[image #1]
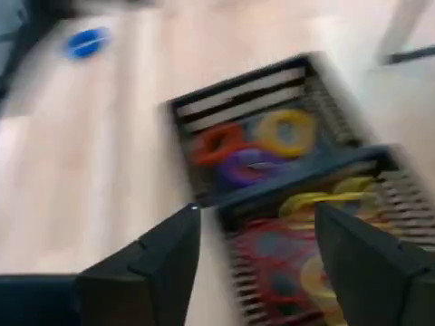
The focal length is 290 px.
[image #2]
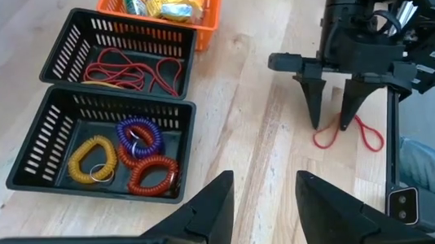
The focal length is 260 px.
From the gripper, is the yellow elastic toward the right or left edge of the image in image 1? Right.
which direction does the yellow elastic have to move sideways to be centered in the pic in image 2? Right.
